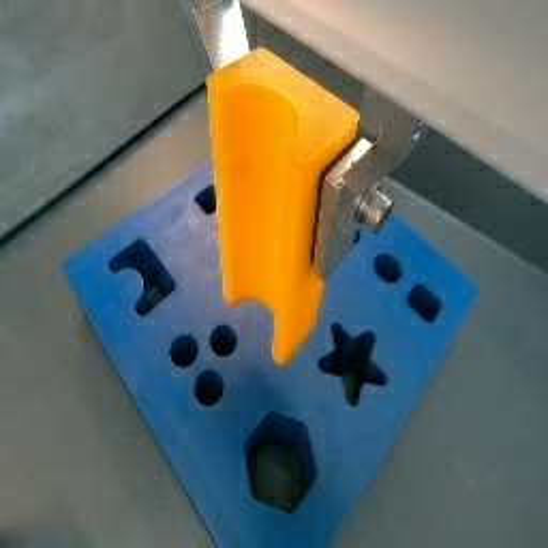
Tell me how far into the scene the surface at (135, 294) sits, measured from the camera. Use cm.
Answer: 24.0 centimeters or so.
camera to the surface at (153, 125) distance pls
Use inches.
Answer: About 16.2 inches.
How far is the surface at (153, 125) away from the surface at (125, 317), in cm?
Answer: They're about 24.6 centimeters apart.
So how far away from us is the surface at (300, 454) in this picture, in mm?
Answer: I'd say 225 millimeters.
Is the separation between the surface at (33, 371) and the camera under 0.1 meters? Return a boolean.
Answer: false
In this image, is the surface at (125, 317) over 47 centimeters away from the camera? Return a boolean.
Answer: false
